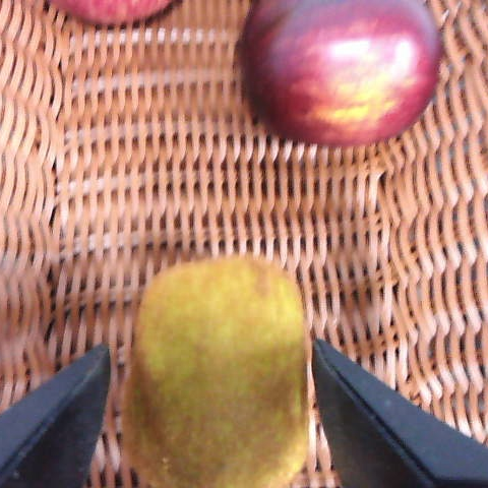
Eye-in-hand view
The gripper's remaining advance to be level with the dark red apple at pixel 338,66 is 4.6 centimetres.
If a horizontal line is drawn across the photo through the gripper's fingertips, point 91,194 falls above it.
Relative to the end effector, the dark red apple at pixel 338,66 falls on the right.
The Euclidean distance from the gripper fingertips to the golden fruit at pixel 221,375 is 0.7 centimetres.
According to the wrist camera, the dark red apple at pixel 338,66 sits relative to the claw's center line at 7.2 centimetres up.
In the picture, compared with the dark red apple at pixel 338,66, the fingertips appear lower.
